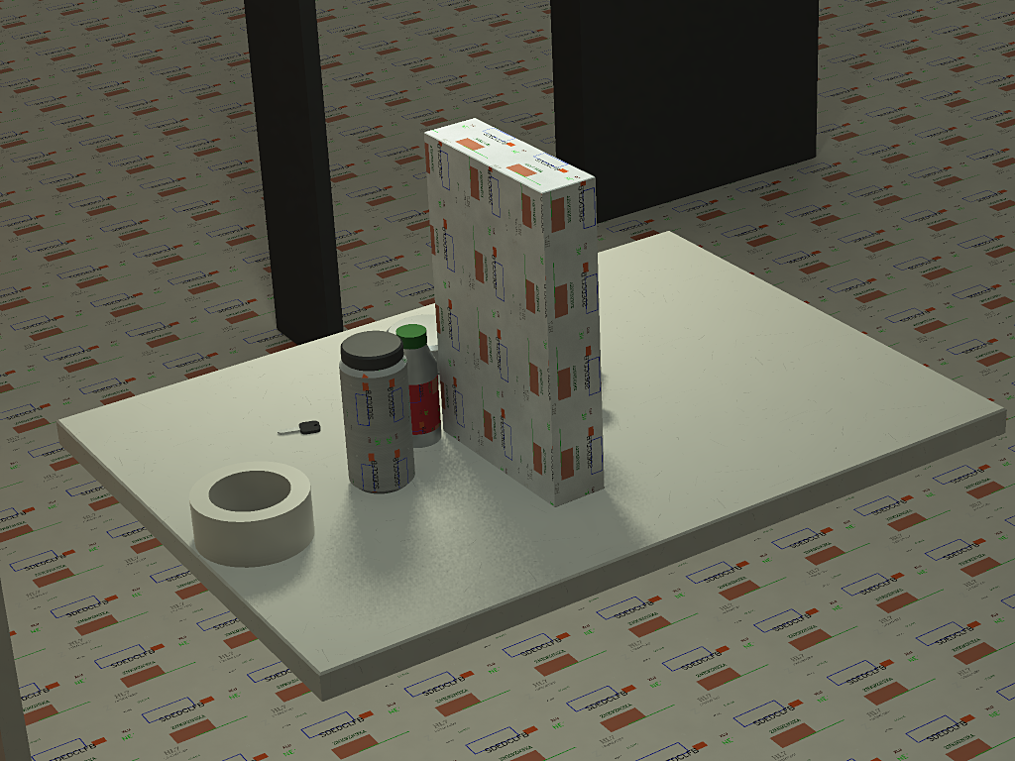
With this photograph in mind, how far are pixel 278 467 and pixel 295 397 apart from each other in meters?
0.237

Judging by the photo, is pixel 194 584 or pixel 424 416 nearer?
pixel 424 416

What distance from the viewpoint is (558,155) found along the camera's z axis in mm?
4890

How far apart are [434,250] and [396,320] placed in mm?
338

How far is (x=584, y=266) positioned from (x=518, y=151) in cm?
12.6

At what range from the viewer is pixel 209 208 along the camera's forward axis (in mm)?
5064

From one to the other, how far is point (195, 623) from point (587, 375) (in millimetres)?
1614

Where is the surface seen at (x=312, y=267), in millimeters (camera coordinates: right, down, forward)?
(-363, -211, 4261)

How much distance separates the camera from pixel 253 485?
214.2 cm

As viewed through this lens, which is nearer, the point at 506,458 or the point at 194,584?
the point at 506,458

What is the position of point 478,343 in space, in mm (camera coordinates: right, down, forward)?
(-28, -35, 2174)

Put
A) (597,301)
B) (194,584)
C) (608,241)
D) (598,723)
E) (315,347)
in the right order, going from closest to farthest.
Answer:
(597,301)
(315,347)
(598,723)
(194,584)
(608,241)

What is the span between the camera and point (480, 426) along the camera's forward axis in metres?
2.220

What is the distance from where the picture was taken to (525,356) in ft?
6.907

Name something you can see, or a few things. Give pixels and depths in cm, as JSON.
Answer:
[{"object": "jar", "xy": [377, 411], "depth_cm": 213.4}, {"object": "box", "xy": [517, 307], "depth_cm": 209.1}]

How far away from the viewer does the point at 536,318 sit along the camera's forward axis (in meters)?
2.069

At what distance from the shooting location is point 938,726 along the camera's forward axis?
3246 mm

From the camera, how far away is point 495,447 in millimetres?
2207
